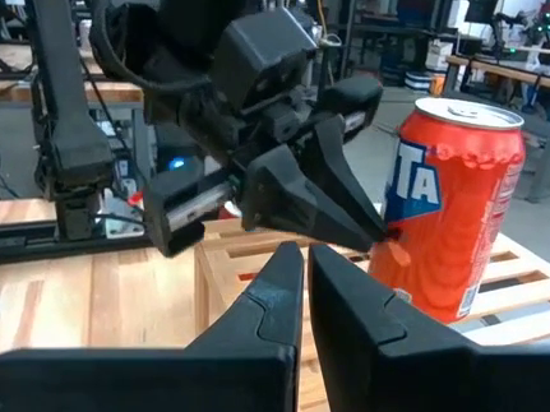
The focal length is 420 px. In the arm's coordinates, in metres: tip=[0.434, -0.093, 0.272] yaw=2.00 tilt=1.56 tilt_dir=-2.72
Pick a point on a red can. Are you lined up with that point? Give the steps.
Red can: at (461, 147)
Going straight down, the gripper lands: below the image
Offset right in the image ≈ 0.081 m
Offset up in the image ≈ 0.103 m
Image right, in the arm's axes = (cos(yaw), sin(yaw)) = (cos(2.00), sin(2.00)) = (-0.416, 0.909)
Image up, in the arm's axes = (-sin(yaw), cos(yaw)) = (-0.909, -0.416)
Move = offset right * image right + offset up * image up = 0.081 * (-0.416, 0.909) + 0.103 * (-0.909, -0.416) = (-0.127, 0.031) m
Target = tip + move = (0.434, -0.093) + (-0.127, 0.031) = (0.307, -0.062) m
Length of the move = sqrt((-0.127)^2 + 0.031^2) = 0.131 m
Lined up (within 0.02 m)? 0.131 >= 0.02, so no
